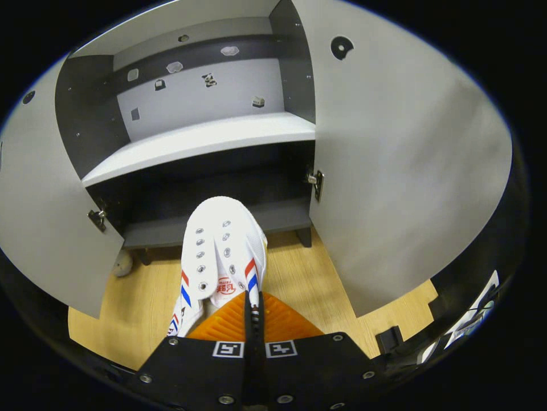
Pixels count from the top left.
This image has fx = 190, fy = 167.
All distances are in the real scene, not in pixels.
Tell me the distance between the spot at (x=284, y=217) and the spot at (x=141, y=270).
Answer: 472 mm.
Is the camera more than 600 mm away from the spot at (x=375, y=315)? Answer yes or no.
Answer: No.
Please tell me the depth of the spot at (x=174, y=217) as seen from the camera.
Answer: 425 mm.
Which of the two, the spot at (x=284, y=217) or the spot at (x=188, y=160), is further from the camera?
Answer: The spot at (x=188, y=160).
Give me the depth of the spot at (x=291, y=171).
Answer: 584 mm.
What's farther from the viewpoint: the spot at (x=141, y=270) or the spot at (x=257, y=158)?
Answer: The spot at (x=257, y=158).
